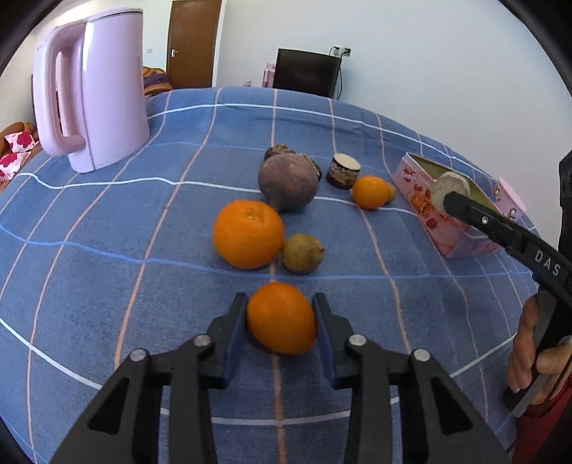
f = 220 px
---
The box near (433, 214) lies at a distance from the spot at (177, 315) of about 26.5 cm.
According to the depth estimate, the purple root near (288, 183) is 15.9 cm from the camera.
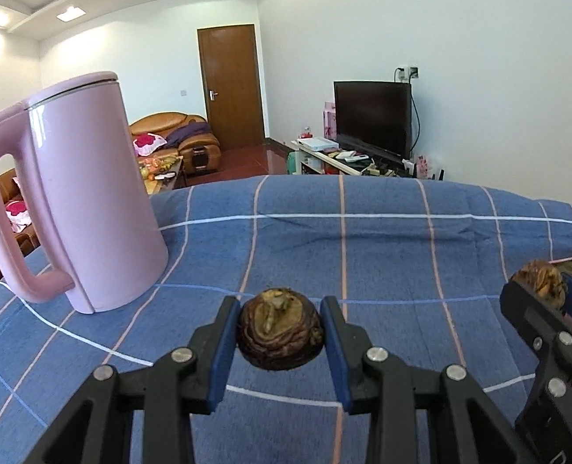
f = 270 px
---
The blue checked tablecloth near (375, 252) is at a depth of 24.5 cm.
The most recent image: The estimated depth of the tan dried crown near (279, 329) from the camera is 10.0 cm.
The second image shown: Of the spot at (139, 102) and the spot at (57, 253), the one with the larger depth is the spot at (139, 102).
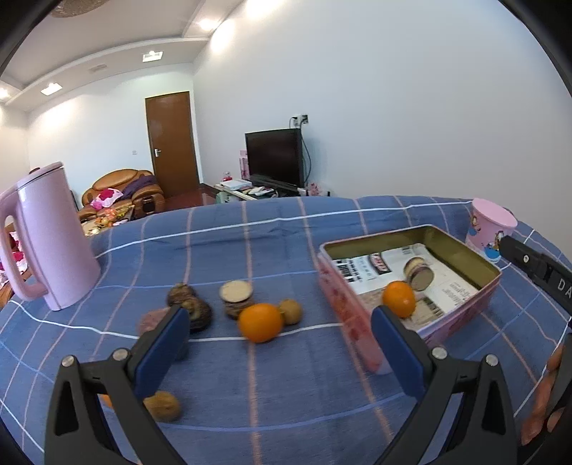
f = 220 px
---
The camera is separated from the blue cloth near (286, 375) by 15.5 cm.
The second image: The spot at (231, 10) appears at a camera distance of 305.8 cm.
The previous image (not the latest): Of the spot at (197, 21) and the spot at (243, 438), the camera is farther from the spot at (197, 21).
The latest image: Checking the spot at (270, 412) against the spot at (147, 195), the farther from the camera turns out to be the spot at (147, 195).
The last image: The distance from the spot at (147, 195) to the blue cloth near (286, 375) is 325.3 cm.
